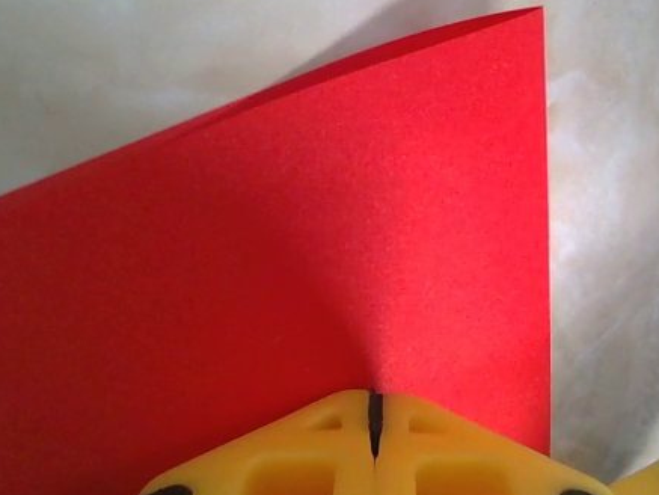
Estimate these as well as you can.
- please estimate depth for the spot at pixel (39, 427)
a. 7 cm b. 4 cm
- a.
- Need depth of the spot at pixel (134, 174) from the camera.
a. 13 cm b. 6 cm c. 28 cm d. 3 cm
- b.
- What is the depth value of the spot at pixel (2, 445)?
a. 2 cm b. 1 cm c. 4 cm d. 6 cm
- d.
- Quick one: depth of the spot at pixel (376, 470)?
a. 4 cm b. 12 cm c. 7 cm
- c.
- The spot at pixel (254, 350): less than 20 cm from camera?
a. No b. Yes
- b.
